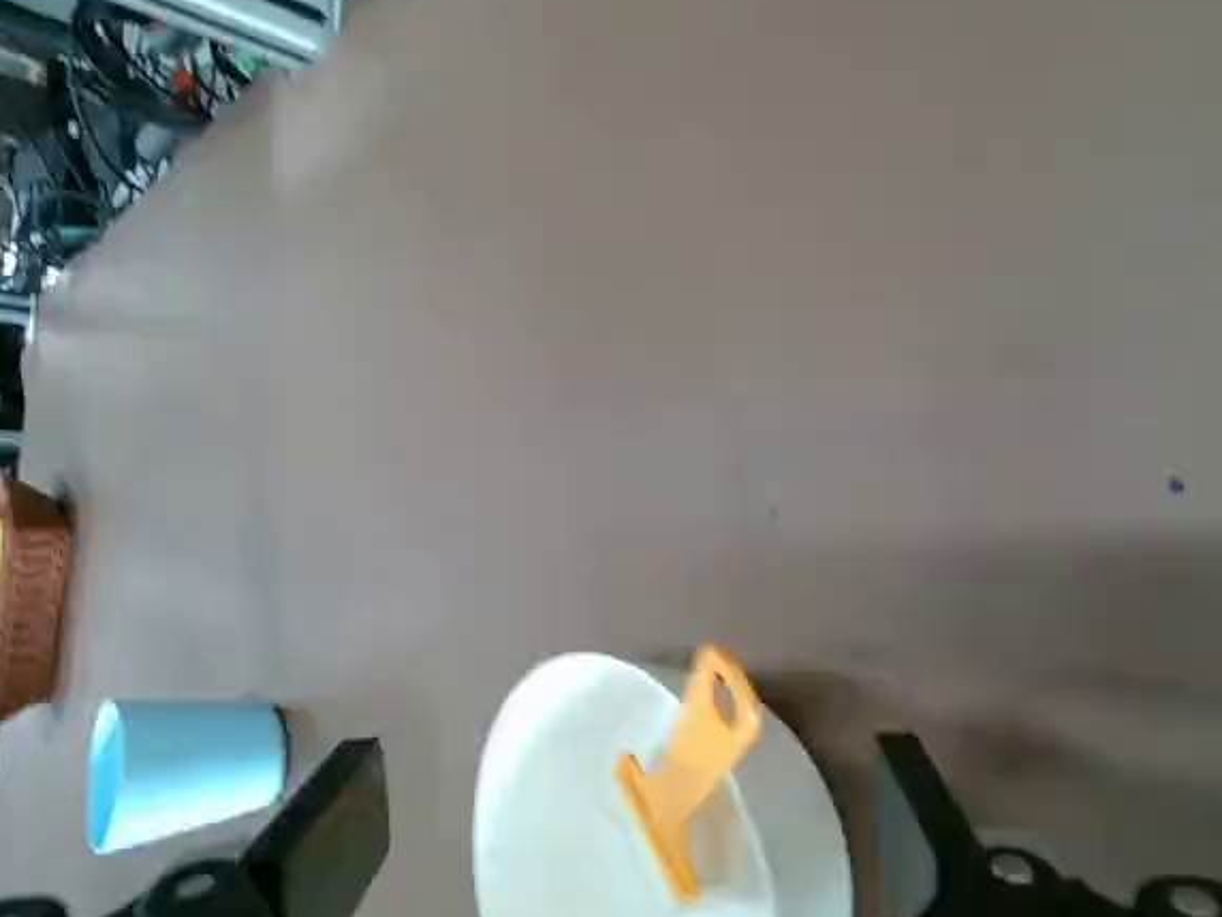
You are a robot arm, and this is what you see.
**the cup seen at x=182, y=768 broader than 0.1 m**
No.

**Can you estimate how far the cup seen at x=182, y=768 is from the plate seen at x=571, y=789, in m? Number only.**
0.297

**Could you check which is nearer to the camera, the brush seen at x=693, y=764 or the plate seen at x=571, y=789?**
brush

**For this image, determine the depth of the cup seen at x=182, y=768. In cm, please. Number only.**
42.6

